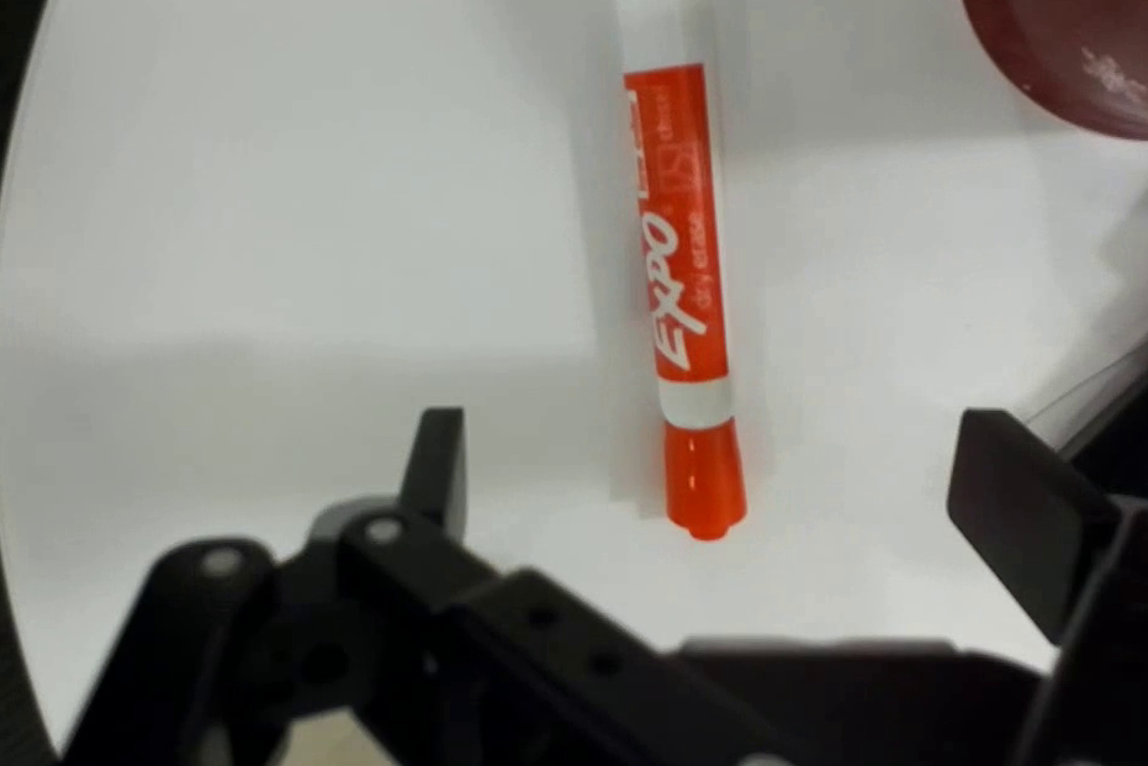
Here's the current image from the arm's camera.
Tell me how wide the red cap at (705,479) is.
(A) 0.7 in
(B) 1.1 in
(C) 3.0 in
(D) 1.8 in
(A)
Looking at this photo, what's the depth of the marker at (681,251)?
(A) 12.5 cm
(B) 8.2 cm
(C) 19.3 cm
(C)
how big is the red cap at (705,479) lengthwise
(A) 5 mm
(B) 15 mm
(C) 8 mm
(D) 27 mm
(D)
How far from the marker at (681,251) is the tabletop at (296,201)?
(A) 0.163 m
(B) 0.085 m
(B)
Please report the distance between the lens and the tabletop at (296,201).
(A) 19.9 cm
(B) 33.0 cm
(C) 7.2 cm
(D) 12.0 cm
(A)
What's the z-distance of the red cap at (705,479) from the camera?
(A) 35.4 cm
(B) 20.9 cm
(B)
